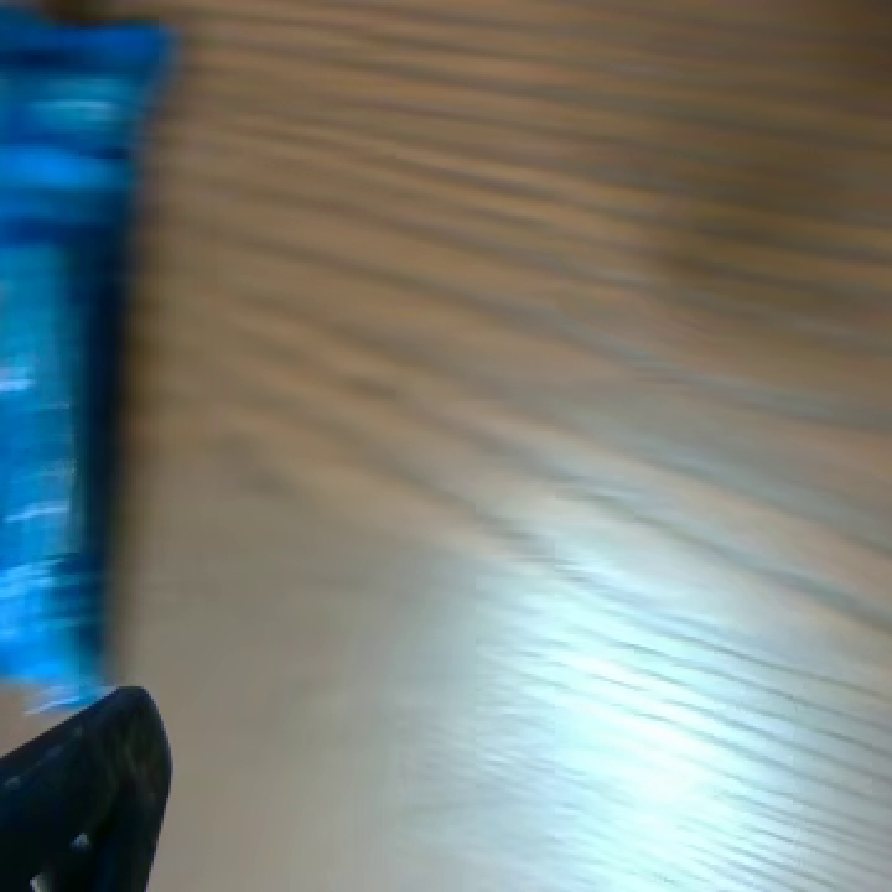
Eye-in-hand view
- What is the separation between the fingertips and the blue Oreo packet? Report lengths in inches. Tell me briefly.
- The gap is 7.5 in.
